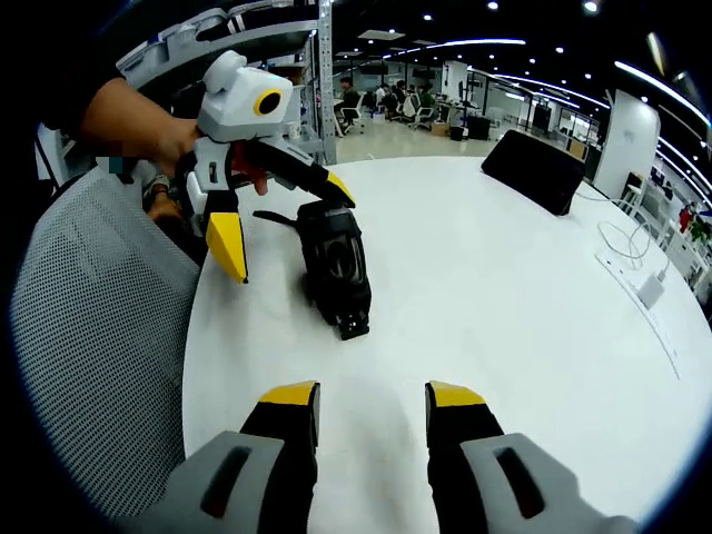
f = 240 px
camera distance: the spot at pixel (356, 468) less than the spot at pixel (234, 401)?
yes
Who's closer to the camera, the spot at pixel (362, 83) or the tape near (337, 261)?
tape near (337, 261)
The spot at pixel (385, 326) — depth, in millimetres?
194
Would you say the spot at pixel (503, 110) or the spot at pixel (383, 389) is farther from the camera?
spot at pixel (503, 110)
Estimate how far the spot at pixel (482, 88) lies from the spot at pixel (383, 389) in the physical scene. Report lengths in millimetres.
6068
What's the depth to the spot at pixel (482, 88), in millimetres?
3611
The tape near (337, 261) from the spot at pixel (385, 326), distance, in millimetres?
73
